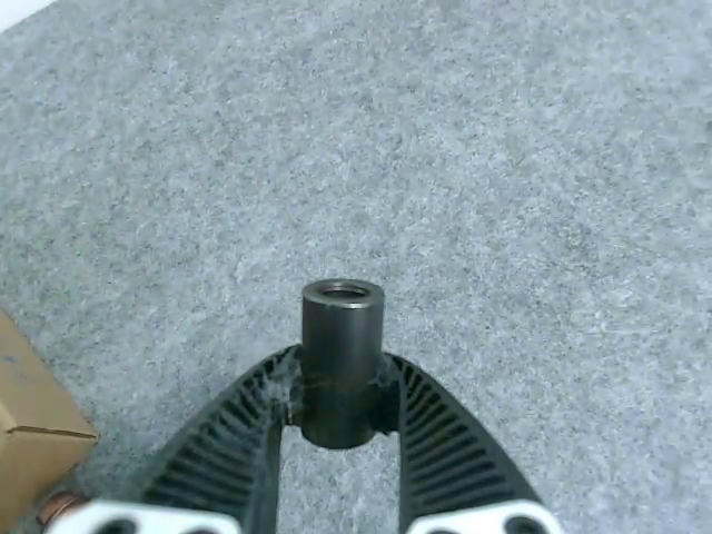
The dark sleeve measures 0.7 inches across.
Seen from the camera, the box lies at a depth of 7.6 inches.
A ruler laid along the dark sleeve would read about 1.5 inches.
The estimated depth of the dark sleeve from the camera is 4.2 inches.
